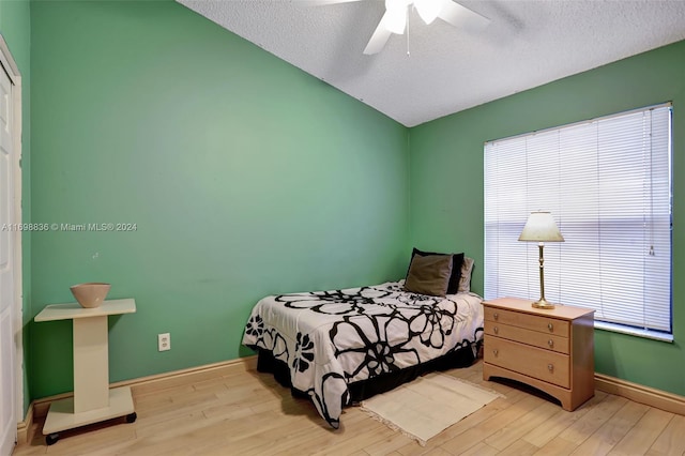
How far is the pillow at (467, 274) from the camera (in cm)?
338.4
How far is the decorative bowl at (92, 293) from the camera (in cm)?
210.0
